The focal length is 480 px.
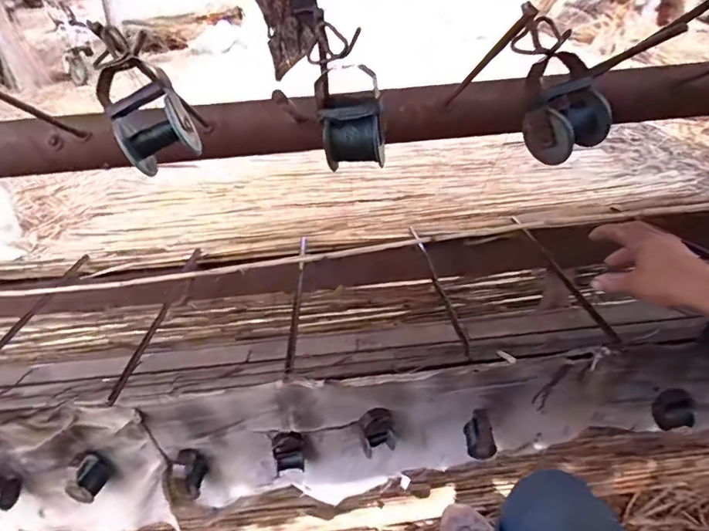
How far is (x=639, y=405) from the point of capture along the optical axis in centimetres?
87.7

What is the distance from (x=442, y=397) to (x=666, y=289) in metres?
0.410

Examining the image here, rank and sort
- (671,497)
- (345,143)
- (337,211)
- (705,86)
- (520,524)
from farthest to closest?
(337,211) → (671,497) → (705,86) → (520,524) → (345,143)

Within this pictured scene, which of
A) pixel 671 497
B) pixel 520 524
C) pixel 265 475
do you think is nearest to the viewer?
pixel 520 524

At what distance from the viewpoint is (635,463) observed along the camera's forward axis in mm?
1250

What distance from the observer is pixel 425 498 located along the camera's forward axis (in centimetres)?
118.2

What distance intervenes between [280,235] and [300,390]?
1845 millimetres

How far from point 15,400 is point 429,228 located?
7.509 ft

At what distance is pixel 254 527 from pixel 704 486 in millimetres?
1128

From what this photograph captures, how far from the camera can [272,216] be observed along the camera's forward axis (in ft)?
9.504

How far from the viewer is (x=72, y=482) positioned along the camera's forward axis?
733 millimetres

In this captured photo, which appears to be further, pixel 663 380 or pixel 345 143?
pixel 663 380

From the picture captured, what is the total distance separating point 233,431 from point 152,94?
1.871ft

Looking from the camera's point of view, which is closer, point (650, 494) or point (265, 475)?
point (265, 475)

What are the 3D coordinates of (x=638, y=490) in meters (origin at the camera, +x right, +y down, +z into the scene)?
(0.724, 0.574, 1.212)

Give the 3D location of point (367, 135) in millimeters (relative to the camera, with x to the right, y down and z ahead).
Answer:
(10, -99, 363)

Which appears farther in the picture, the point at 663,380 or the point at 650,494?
the point at 650,494

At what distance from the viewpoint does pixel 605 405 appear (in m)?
0.856

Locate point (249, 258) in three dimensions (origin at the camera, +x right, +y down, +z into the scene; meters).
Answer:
(-0.152, -0.011, 0.689)

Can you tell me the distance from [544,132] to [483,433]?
0.545m

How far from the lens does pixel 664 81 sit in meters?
0.667

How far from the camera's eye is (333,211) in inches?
101.14

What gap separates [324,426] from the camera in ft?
2.421
